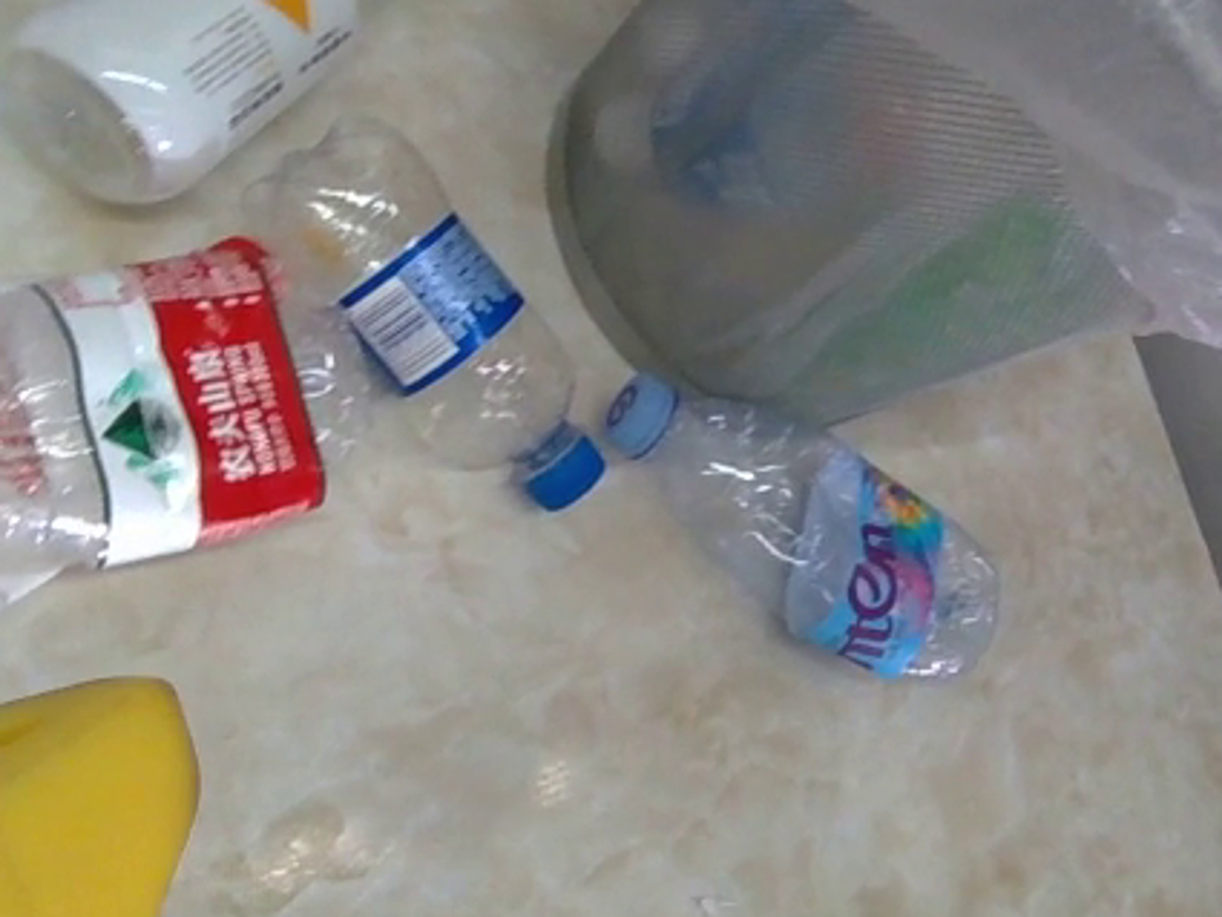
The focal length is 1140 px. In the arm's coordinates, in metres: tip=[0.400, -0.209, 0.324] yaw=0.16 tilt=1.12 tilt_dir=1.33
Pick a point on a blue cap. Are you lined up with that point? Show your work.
Blue cap: at (645, 401)
Where the gripper would land if lowered straight down: (29, 898)
Error right in the picture ≈ 0.155 m
Error up in the picture ≈ 0.180 m
Picture right, in the arm's axes = (cos(yaw), sin(yaw)) = (cos(0.16), sin(0.16)) = (0.987, 0.159)
Picture up, in the arm's axes = (-sin(yaw), cos(yaw)) = (-0.159, 0.987)
Move = error right × picture right + error up × picture up = 0.155 × (0.987, 0.159) + 0.180 × (-0.159, 0.987) = (0.124, 0.202) m
Target = tip + move = (0.400, -0.209) + (0.124, 0.202) = (0.524, -0.007) m
Distance to move = √(0.124² + 0.202²) = 0.237 m
Lined up (within 0.02 m)? 0.237 ≥ 0.02, so no
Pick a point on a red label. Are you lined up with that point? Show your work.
Red label: at (211, 294)
Where the gripper would land if lowered straight down: (29, 898)
Error right in the picture ≈ -0.008 m, ignoring height (the point only appears right of the landing spot because of the viewpoint)
Error up in the picture ≈ 0.157 m
Picture right, in the arm's axes = (cos(yaw), sin(yaw)) = (cos(0.16), sin(0.16)) = (0.987, 0.159)
Picture up, in the arm's axes = (-sin(yaw), cos(yaw)) = (-0.159, 0.987)
Move = error right × picture right + error up × picture up = -0.008 × (0.987, 0.159) + 0.157 × (-0.159, 0.987) = (-0.033, 0.154) m
Target = tip + move = (0.400, -0.209) + (-0.033, 0.154) = (0.367, -0.055) m
Distance to move = √((-0.033)² + 0.154²) = 0.157 m
Lined up (within 0.02 m)? 0.157 ≥ 0.02, so no
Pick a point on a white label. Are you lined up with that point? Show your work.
White label: at (225, 21)
Where the gripper would land if lowered straight down: (29, 898)
Error right in the picture ≈ -0.028 m, ignoring height (the point only appears right of the landing spot because of the viewpoint)
Error up in the picture ≈ 0.247 m
Picture right, in the arm's axes = (cos(yaw), sin(yaw)) = (cos(0.16), sin(0.16)) = (0.987, 0.159)
Picture up, in the arm's axes = (-sin(yaw), cos(yaw)) = (-0.159, 0.987)
Move = error right × picture right + error up × picture up = -0.028 × (0.987, 0.159) + 0.247 × (-0.159, 0.987) = (-0.067, 0.239) m
Target = tip + move = (0.400, -0.209) + (-0.067, 0.239) = (0.333, 0.030) m
Distance to move = √((-0.067)² + 0.239²) = 0.248 m
Lined up (within 0.02 m)? 0.248 ≥ 0.02, so no
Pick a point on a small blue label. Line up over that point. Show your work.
Small blue label: at (429, 309)
Where the gripper would land if lowered straight down: (29, 898)
Error right in the picture ≈ 0.060 m
Error up in the picture ≈ 0.180 m
Picture right, in the arm's axes = (cos(yaw), sin(yaw)) = (cos(0.16), sin(0.16)) = (0.987, 0.159)
Picture up, in the arm's axes = (-sin(yaw), cos(yaw)) = (-0.159, 0.987)
Move = error right × picture right + error up × picture up = 0.060 × (0.987, 0.159) + 0.180 × (-0.159, 0.987) = (0.031, 0.187) m
Target = tip + move = (0.400, -0.209) + (0.031, 0.187) = (0.431, -0.022) m
Distance to move = √(0.031² + 0.187²) = 0.190 m
Lined up before moving (within 0.02 m)? 0.190 ≥ 0.02, so no
